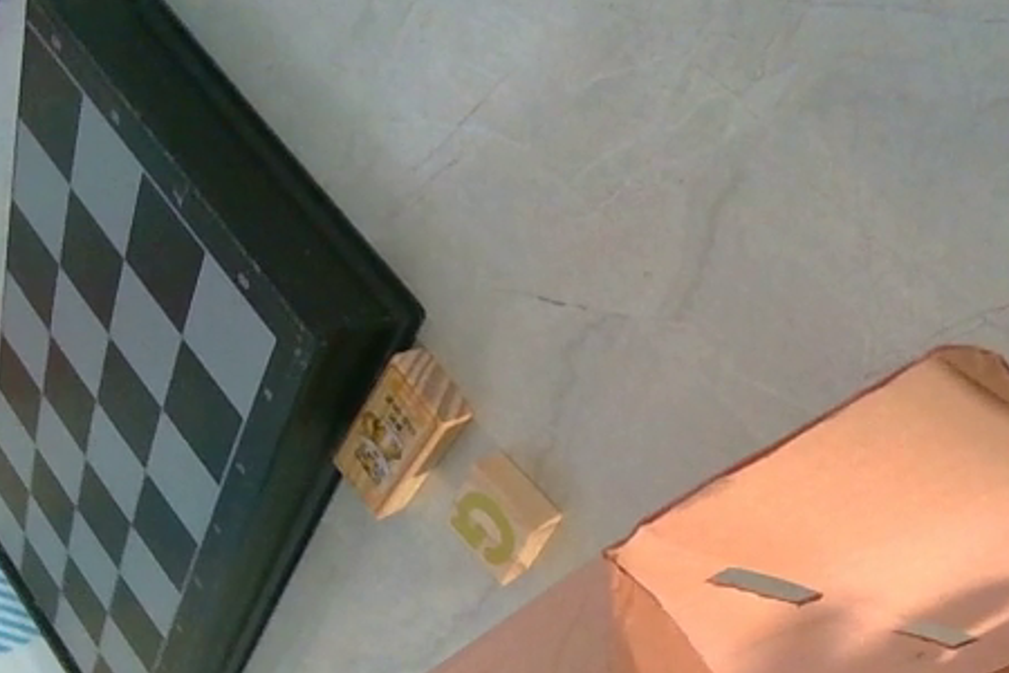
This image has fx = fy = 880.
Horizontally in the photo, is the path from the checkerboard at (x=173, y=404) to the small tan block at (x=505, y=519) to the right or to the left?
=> right
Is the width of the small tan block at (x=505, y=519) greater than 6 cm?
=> no
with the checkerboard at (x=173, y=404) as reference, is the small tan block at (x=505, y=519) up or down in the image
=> down
